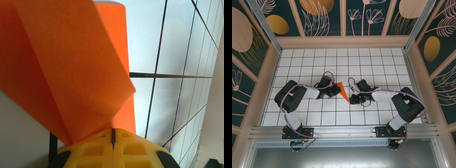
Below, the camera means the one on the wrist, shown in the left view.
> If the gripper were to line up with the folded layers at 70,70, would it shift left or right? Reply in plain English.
Aligning the TCP with the folded layers at 70,70 requires a shift to the left.
